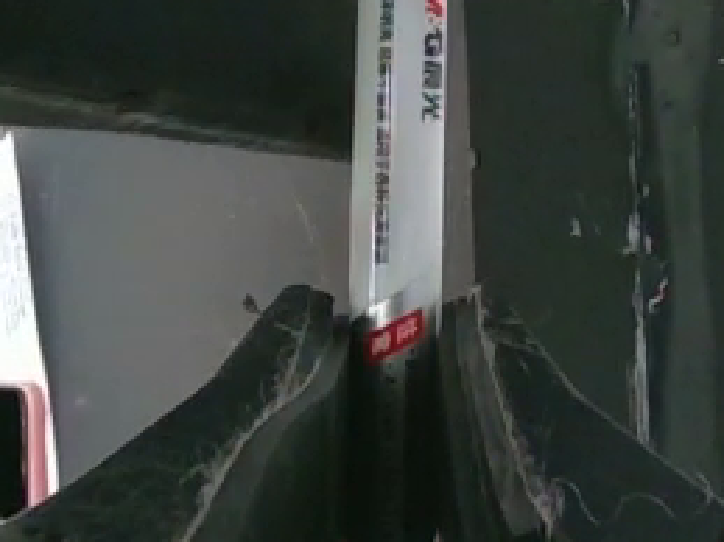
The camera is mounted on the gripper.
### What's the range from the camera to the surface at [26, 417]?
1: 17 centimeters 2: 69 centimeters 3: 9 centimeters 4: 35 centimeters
2: 69 centimeters

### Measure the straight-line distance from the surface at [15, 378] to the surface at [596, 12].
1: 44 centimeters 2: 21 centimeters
1: 44 centimeters

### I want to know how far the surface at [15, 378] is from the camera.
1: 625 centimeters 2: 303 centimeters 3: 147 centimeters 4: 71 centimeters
4: 71 centimeters

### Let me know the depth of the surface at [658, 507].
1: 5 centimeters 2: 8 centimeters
2: 8 centimeters

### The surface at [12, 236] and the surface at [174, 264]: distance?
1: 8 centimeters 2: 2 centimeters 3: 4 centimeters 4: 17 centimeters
4: 17 centimeters

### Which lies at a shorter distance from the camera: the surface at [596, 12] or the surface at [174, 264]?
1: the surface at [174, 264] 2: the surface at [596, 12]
2: the surface at [596, 12]

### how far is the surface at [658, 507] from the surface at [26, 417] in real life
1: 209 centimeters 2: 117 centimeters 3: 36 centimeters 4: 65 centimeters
4: 65 centimeters

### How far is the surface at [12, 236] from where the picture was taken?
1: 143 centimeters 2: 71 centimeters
2: 71 centimeters

